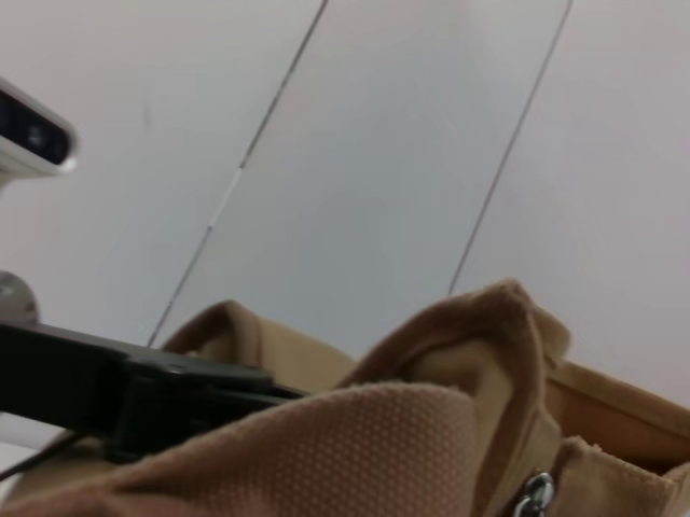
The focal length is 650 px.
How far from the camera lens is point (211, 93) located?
2.866ft

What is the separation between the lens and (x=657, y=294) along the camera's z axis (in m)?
0.575

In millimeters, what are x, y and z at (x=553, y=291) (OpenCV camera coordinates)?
(191, 30, 622)

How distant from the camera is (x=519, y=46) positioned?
2.517 feet

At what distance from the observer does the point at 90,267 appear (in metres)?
0.800

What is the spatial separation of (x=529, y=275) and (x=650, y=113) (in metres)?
0.199

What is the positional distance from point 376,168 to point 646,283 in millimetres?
345

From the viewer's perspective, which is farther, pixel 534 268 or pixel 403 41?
pixel 403 41

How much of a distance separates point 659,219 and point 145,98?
1.958ft

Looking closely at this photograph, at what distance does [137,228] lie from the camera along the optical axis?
0.834 m

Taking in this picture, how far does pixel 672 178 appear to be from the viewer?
61.1 cm

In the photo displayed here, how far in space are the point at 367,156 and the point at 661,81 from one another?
0.335 m

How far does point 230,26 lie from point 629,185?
54.9cm

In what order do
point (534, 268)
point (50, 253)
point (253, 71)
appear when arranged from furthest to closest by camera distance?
point (253, 71), point (50, 253), point (534, 268)

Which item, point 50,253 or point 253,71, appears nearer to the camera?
point 50,253

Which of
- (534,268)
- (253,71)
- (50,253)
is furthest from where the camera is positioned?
(253,71)

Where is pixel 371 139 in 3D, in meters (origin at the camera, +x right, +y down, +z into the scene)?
(0.024, -0.153, 0.828)

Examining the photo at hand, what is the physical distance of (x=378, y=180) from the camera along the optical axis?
2.602 feet

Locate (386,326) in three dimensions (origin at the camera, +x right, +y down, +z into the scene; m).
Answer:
(0.037, 0.072, 0.701)

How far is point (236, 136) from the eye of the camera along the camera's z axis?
0.912m

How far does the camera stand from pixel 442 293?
0.682 metres

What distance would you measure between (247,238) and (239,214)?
0.147ft
